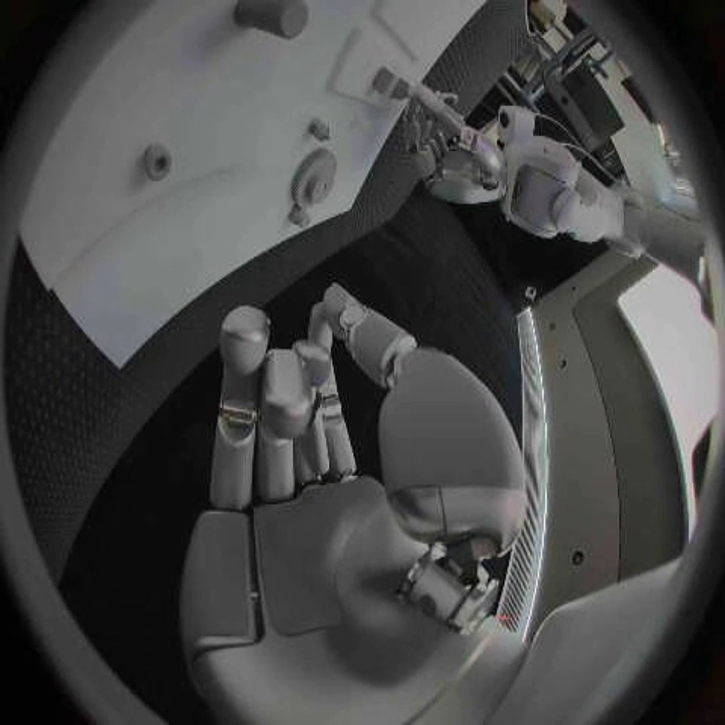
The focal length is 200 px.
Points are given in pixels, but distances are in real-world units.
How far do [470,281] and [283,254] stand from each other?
5.856ft

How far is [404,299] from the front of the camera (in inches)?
42.12

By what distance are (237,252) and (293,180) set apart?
83mm

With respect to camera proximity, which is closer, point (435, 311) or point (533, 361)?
point (435, 311)

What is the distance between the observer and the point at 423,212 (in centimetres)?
146.9

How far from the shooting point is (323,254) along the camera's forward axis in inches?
16.24

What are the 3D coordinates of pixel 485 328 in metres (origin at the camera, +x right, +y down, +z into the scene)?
(1.124, -0.229, 1.562)

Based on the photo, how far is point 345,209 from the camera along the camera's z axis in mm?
322

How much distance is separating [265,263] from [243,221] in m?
0.100

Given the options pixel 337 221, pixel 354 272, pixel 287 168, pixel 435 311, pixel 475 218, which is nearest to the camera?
pixel 287 168

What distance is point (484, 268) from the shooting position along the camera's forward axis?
1.913m

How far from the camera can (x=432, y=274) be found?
1.282m

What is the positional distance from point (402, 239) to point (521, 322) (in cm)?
194.8

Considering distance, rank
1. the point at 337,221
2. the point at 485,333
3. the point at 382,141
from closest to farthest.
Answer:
1. the point at 382,141
2. the point at 337,221
3. the point at 485,333

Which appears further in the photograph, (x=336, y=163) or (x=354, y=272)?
(x=354, y=272)

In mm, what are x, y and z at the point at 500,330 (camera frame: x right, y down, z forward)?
(1469, -255, 1767)

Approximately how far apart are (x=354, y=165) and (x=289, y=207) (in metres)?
0.118

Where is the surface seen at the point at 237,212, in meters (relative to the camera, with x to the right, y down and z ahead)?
(-0.103, -0.104, 0.142)

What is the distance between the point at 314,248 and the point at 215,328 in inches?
8.41

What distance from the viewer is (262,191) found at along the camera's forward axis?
0.149 m

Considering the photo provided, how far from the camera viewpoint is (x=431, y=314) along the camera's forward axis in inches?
46.07

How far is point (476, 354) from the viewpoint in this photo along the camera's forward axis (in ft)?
4.513

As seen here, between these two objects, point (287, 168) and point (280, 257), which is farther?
point (280, 257)
